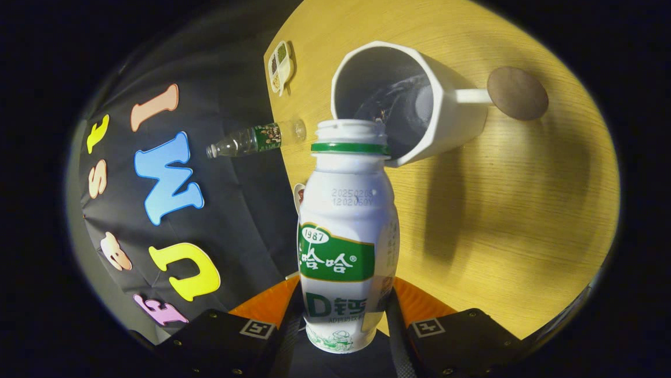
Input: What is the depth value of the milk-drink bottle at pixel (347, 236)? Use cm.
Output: about 7.6 centimetres
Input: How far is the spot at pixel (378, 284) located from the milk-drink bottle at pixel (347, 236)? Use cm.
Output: about 3.9 centimetres
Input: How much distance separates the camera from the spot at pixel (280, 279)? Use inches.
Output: about 28.2 inches
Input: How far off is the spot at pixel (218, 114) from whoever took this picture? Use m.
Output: about 0.632 metres
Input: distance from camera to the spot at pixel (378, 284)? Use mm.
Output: about 85 millimetres
